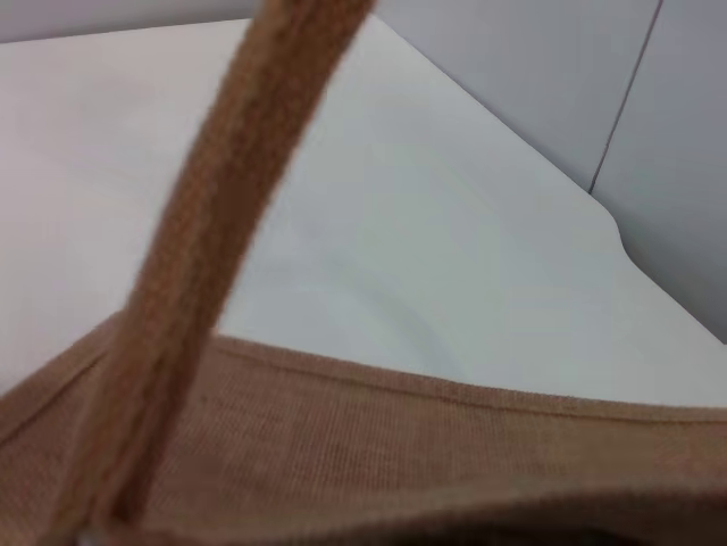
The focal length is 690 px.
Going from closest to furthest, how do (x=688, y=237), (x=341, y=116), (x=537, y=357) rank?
(x=537, y=357)
(x=688, y=237)
(x=341, y=116)

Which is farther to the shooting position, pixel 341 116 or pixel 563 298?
pixel 341 116

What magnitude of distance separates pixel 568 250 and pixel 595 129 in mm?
102

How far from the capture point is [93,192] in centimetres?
44.1

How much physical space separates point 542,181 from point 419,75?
0.577ft

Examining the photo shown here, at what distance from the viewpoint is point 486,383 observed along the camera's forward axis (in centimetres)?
36.8

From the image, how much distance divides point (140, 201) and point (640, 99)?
333mm

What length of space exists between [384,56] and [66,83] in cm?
27.7

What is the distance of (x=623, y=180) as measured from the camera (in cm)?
48.9

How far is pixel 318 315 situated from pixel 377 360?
1.79 inches

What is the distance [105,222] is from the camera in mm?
422

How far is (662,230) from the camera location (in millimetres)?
469

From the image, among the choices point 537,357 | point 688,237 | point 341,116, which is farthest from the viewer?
point 341,116

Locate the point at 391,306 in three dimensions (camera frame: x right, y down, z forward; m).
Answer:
(0.012, 0.019, 0.404)

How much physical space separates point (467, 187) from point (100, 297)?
0.263 meters

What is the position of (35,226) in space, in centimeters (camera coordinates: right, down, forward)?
(-19.9, -2.8, 41.3)

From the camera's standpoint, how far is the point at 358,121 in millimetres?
558

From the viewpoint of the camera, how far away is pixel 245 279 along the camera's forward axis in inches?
16.12

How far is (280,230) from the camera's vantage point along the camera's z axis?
446 millimetres

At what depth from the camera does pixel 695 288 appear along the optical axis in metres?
0.458

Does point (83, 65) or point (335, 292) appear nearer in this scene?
point (335, 292)

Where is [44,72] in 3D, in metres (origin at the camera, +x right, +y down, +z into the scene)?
(-0.257, -0.159, 0.547)
